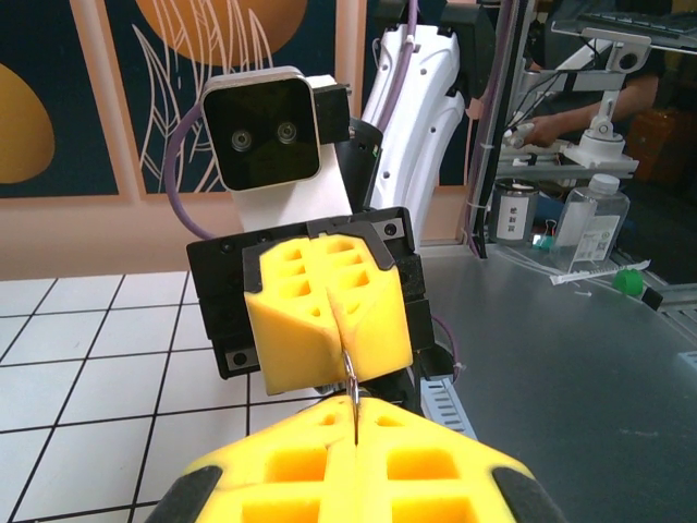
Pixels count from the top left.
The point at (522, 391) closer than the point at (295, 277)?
No
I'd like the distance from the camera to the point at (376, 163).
Approximately 27.4 cm
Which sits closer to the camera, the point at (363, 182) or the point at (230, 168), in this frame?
The point at (230, 168)
